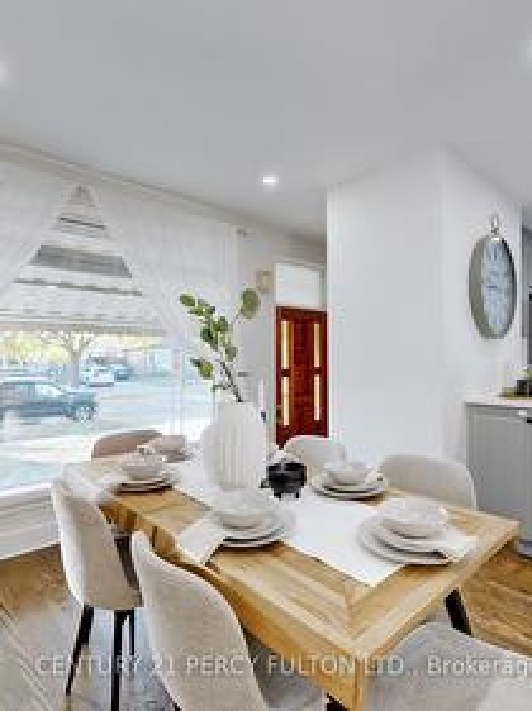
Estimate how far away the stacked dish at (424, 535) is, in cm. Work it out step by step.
Edges: (359, 529), (474, 542)
Physical span ≈ 29.6 cm
Apparent span = √((474 − 359)² + (542 − 529)²) = 116 px
Focal length ≈ 440 px
Distance from the camera = focal length × physical span / apparent span = 440 × 29.6 / 116 = 112.3 cm
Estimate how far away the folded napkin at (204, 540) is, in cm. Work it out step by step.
Edges: (184, 556), (218, 524)
Physical span ≈ 12.2 cm
Apparent span = √((218 − 184)² + (556 − 524)²) = 47 px
Distance from the camera = focal length × physical span / apparent span = 440 × 12.2 / 47 = 114.2 cm
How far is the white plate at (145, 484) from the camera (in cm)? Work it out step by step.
Edges: (112, 487), (178, 478)
Physical span ≈ 24.6 cm
Apparent span = √((178 − 112)² + (487 − 478)²) = 67 px
Distance from the camera = focal length × physical span / apparent span = 440 × 24.6 / 67 = 161.6 cm
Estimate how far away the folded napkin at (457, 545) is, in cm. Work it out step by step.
Edges: (443, 562), (477, 540)
Physical span ≈ 10.1 cm
Apparent span = √((477 − 443)² + (562 − 540)²) = 40 px
Distance from the camera = focal length × physical span / apparent span = 440 × 10.1 / 40 = 111.1 cm
